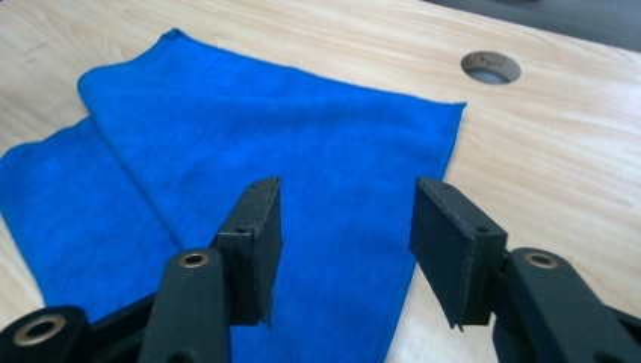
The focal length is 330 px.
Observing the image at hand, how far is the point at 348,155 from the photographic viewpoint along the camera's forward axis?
229 mm

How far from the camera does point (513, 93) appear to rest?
0.27m

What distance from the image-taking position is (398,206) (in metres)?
0.20

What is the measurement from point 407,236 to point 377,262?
0.079 ft

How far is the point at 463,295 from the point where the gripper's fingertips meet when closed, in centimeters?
4.9

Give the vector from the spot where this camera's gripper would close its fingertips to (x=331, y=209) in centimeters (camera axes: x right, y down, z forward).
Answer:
(-0.1, 1.1, 9.1)

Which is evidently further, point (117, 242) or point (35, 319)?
point (117, 242)

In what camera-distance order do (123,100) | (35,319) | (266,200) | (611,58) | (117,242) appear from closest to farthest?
1. (35,319)
2. (266,200)
3. (117,242)
4. (123,100)
5. (611,58)

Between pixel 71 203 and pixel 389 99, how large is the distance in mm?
235

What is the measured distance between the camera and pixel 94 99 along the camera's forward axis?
0.26 meters

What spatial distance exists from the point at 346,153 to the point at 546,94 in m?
0.17

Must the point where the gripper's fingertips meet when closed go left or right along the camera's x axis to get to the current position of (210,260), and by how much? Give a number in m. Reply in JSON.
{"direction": "left", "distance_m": 0.031}

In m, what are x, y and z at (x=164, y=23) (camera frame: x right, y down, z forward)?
(-0.171, -0.173, 0.359)

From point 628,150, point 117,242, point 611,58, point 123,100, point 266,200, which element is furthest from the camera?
point 611,58

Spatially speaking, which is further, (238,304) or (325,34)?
(325,34)

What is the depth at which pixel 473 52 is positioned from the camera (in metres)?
0.30

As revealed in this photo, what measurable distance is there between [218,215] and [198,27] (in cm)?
24.5

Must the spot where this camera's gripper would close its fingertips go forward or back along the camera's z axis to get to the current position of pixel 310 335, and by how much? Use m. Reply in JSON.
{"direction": "forward", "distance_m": 0.049}

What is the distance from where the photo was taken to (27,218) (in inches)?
8.22

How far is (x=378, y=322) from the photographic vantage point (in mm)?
164

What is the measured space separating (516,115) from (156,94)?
11.22 inches

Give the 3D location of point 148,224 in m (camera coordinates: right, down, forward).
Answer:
(-0.105, 0.027, 0.201)

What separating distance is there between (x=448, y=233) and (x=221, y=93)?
0.24 meters

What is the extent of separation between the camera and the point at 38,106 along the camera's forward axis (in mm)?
282

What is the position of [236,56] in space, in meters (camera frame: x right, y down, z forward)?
(-0.079, -0.117, 0.309)

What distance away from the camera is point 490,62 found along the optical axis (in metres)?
0.29

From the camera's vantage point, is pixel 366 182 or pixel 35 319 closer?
pixel 35 319
